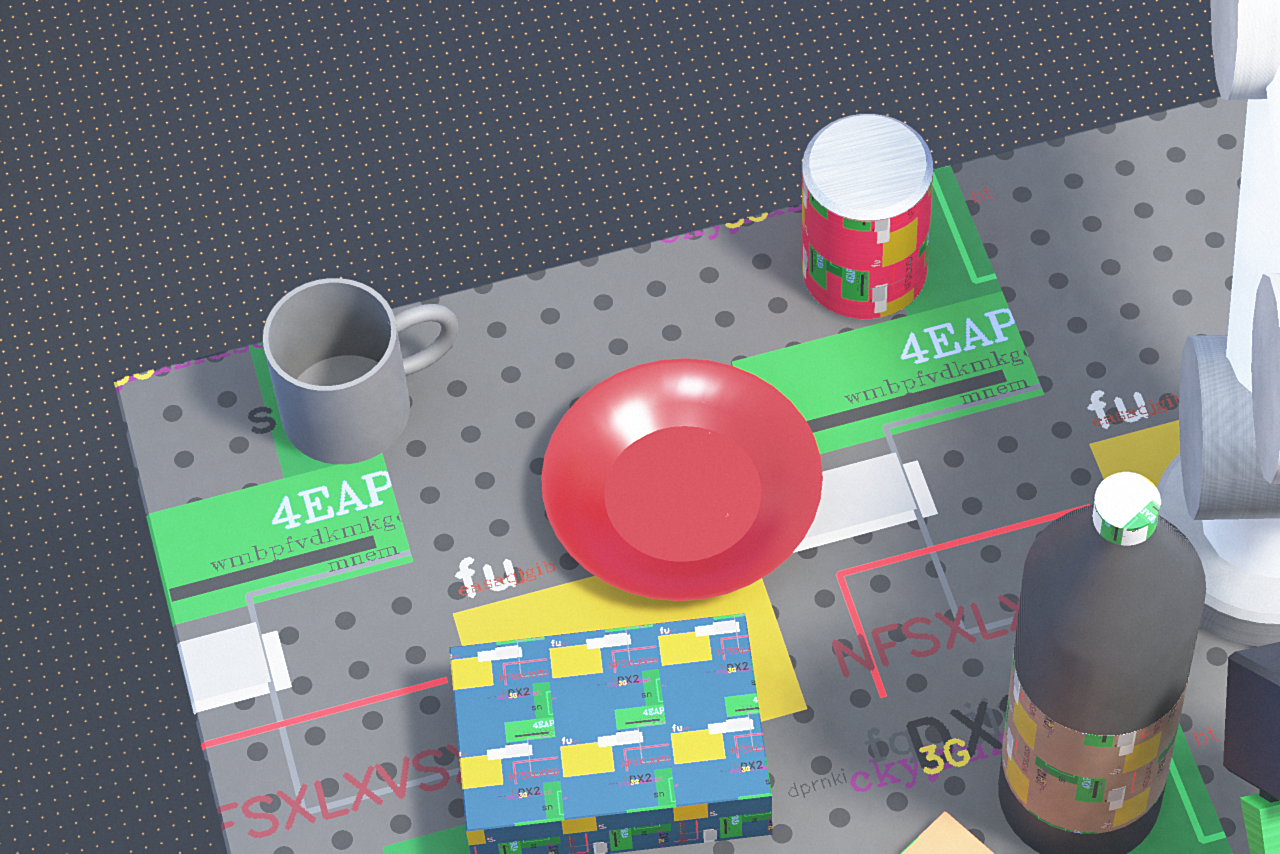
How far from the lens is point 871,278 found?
198.1 centimetres

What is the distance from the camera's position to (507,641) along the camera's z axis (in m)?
1.864

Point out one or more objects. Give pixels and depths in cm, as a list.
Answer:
- can [866, 216]: 193.1 cm
- bottle [1099, 673]: 165.1 cm

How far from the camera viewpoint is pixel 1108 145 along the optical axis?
2082 mm

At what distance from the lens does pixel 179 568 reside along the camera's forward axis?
1954mm

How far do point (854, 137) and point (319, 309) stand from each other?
12.62 inches

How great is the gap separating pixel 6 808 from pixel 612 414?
86.3cm

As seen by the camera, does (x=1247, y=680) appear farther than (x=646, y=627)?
No

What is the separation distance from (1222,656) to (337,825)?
1.620 feet

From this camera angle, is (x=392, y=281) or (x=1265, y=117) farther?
(x=392, y=281)

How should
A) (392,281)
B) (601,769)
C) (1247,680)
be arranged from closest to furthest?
(1247,680), (601,769), (392,281)

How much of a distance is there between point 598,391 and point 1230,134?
1.391 feet

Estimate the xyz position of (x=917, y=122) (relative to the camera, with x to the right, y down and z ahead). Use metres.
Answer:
(0.237, -0.260, 2.945)

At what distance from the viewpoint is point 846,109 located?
2.955 m

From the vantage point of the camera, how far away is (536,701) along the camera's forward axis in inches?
72.63

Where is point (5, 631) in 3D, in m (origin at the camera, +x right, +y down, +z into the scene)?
(-0.500, 0.161, 2.721)

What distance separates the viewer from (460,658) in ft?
6.103

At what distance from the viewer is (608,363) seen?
2.014m
